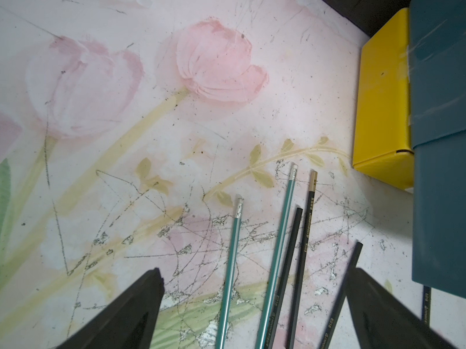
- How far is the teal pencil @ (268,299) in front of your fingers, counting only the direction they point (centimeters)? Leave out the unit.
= 5.7
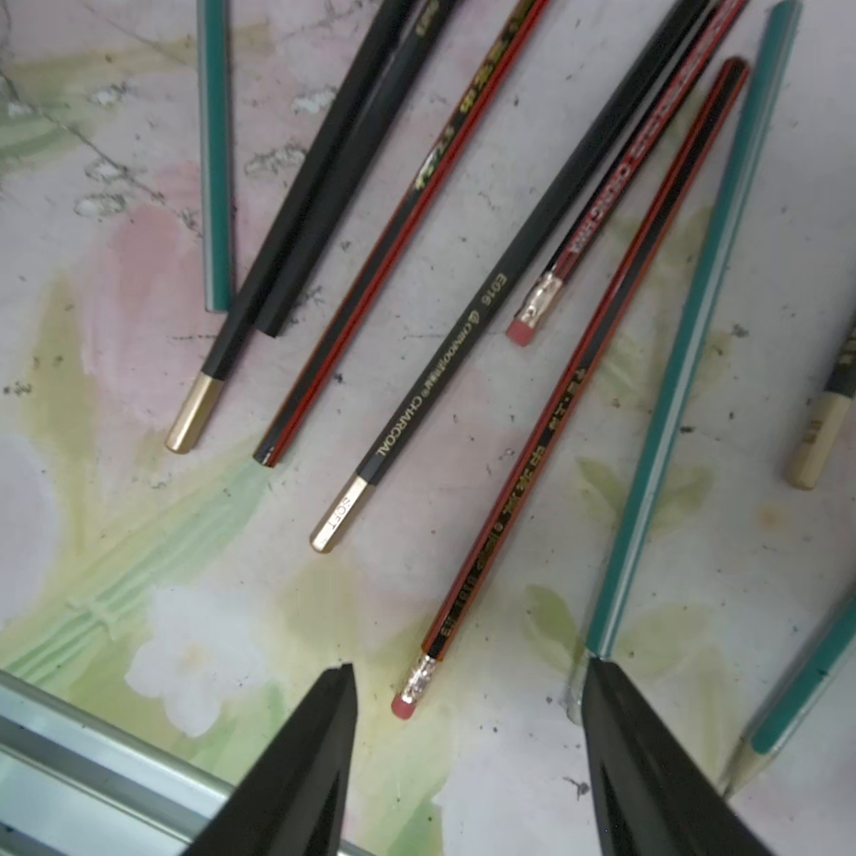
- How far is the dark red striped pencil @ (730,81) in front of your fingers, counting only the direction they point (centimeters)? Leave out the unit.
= 9.1
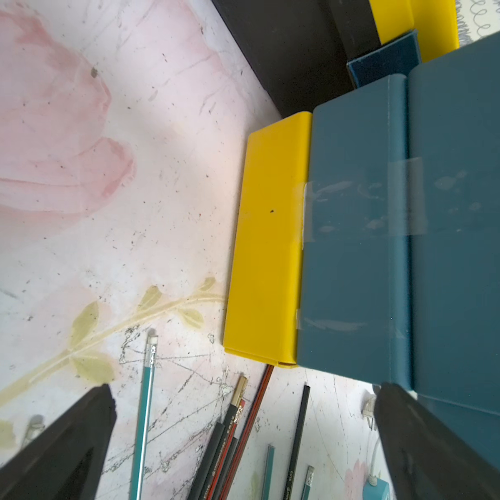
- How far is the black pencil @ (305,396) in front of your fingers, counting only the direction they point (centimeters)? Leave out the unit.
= 17.5
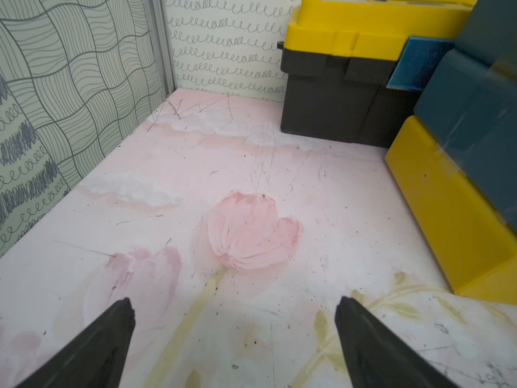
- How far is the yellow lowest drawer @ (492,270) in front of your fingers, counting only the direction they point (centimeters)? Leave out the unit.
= 7.0
